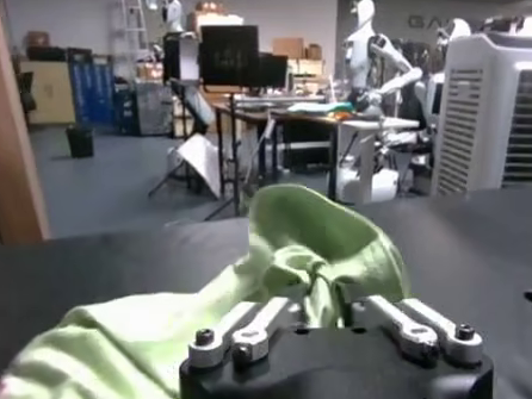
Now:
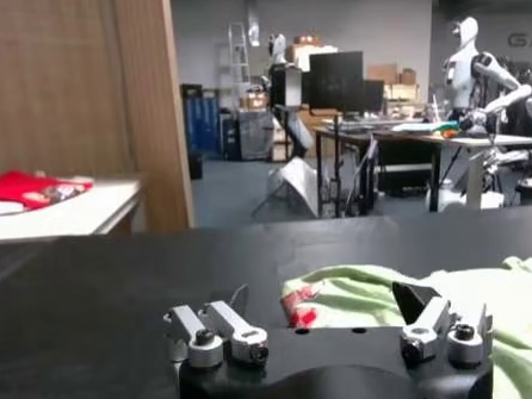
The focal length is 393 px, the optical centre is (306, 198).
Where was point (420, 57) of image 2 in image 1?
[326, 33]
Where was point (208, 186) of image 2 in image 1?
[99, 165]
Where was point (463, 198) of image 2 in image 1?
[358, 178]
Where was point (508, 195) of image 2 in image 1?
[402, 173]
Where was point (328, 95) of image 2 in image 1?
[222, 71]
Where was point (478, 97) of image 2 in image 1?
[375, 77]
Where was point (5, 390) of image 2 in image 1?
out of view
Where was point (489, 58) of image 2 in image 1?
[384, 40]
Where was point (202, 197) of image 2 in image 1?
[91, 177]
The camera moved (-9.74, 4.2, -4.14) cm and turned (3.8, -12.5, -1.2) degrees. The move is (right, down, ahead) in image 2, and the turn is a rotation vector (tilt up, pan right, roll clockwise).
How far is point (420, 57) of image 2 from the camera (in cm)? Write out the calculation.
Match in image 1: (326, 33)
Lens distortion: small
With the camera's turn undone = (326, 33) rotated by (-3.8, 12.5, 1.2) degrees = (416, 59)
Disparity in x = 416 - 420 = -4 px, too small to triangulate
Estimated depth ≈ 730.9 cm
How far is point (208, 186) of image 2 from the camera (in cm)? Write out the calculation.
Match in image 1: (99, 165)
Lens distortion: small
With the camera's turn undone = (99, 165) rotated by (-3.8, 12.5, 1.2) degrees = (200, 190)
Disparity in x = 200 - 208 = -8 px, too small to triangulate
Estimated depth ≈ 468.8 cm
